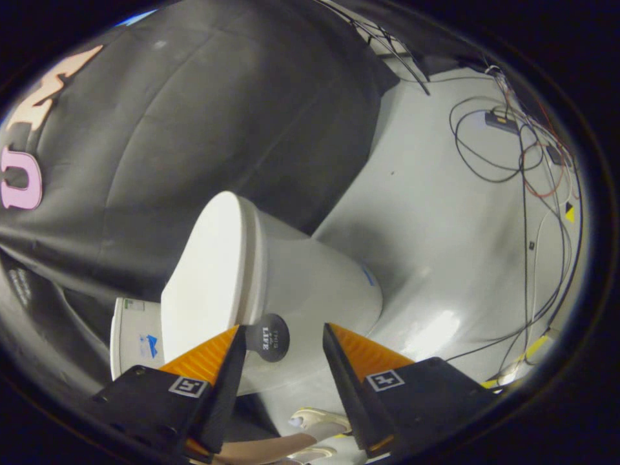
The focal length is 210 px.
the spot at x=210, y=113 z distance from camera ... 36.1 centimetres.
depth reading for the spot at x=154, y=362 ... 28.9 centimetres.
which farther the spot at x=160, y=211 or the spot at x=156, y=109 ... The spot at x=160, y=211.
